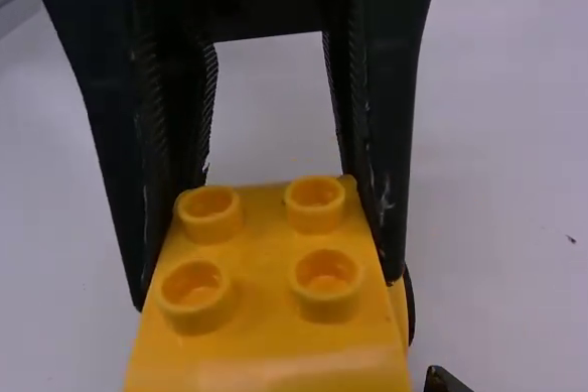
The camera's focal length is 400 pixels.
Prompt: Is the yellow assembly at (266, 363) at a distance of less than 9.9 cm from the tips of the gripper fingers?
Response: yes

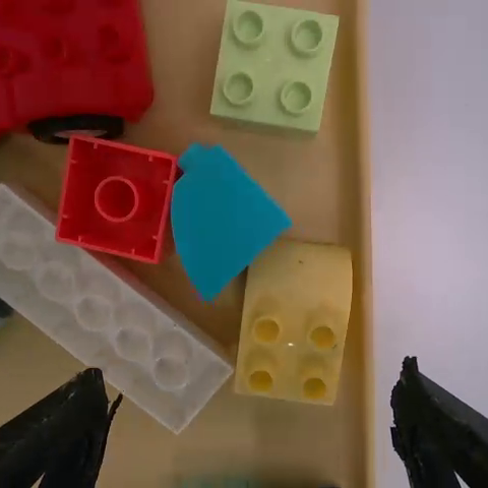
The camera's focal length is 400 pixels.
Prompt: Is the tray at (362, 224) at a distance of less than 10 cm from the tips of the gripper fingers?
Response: yes

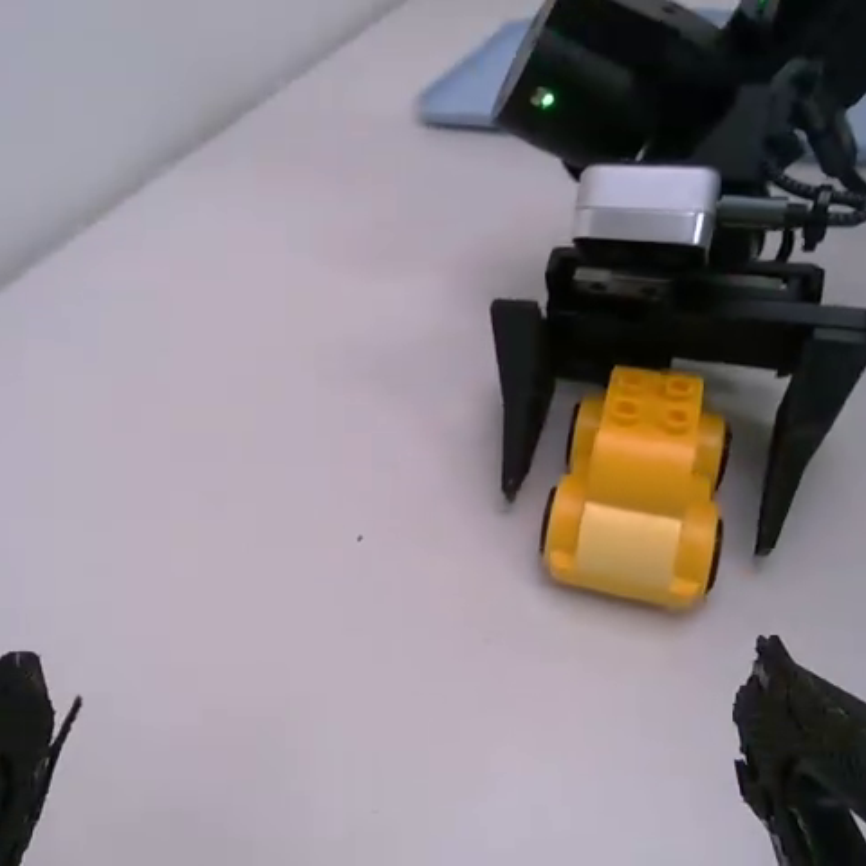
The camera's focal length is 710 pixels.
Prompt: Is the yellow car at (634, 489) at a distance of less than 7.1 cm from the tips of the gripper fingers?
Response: no

